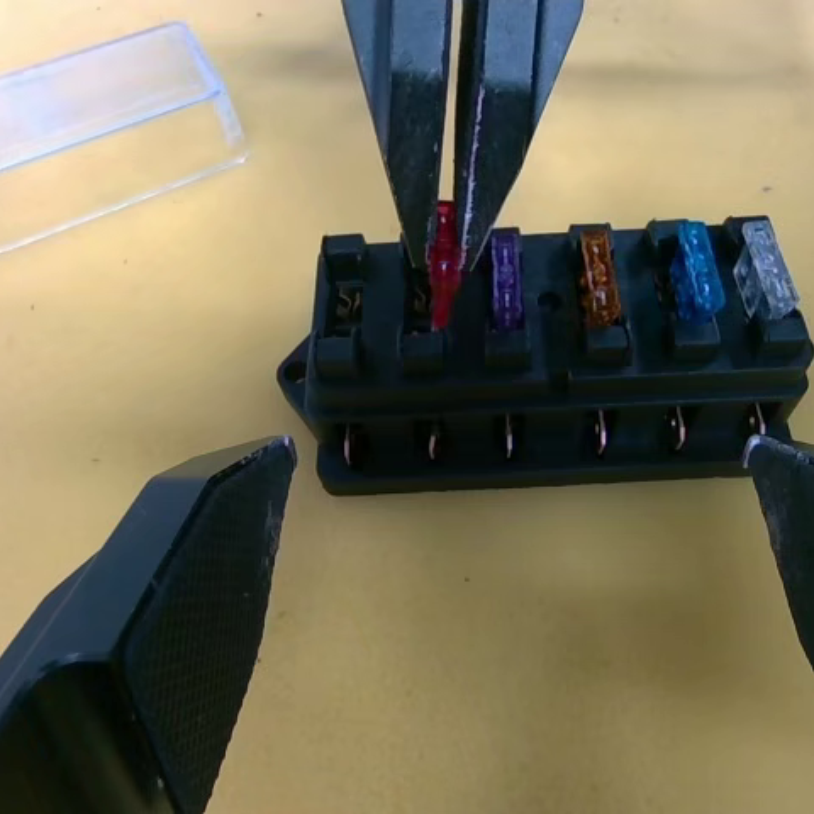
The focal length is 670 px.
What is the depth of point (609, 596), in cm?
12.2
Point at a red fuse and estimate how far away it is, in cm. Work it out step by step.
Position in the image: (443, 265)
Endpoints: (444, 200), (444, 326)
Apparent size = 326 − 200 = 126 px
True size ≈ 2.2 cm
Distance from the camera = focal length × true size ÷ apparent size = 670 × 2.2 ÷ 126 = 11.7 cm
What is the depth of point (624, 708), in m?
0.111
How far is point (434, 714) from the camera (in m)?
0.114
